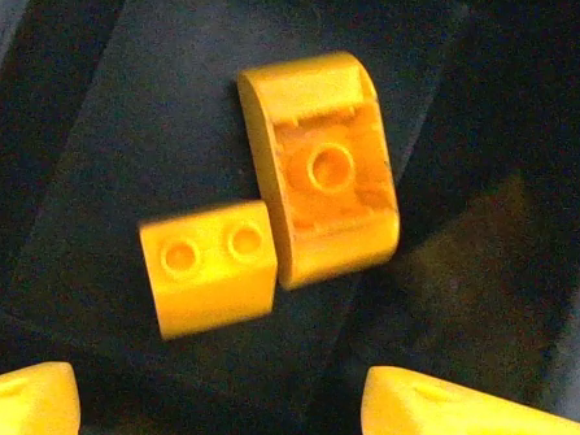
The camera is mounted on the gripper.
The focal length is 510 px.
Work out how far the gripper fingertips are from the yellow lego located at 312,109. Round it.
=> Distance is 8 centimetres.
